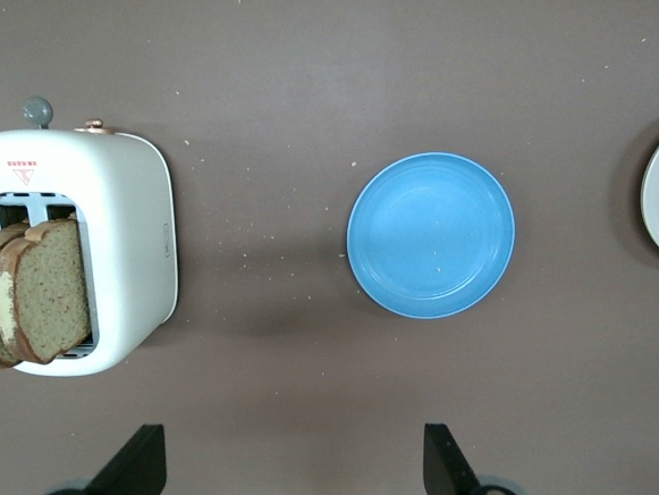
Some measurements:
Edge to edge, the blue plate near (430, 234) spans two hundred two millimetres.
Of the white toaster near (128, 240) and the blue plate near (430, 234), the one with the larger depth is the blue plate.
